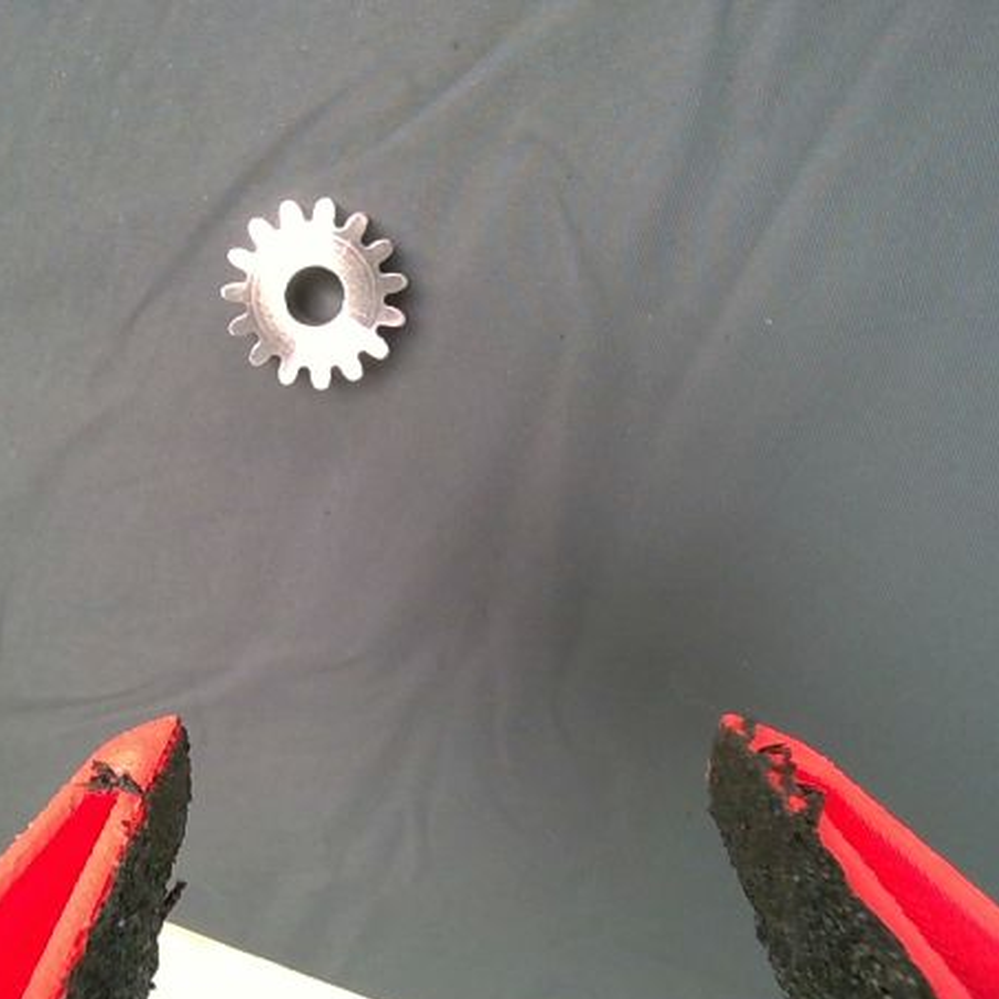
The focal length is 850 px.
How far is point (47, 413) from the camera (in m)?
0.27
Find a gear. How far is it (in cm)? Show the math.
Pixel: (305, 243)
Edges: (274, 356), (365, 218)
Span in the image = sqrt((365 - 274)^2 + (356 - 218)^2) = 165 px
True span ≈ 4.7 cm
Distance from the camera = focal length * true span / span in the image = 850 * 4.7 / 165 = 24.2 cm
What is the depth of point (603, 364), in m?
0.26
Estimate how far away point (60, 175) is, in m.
0.24
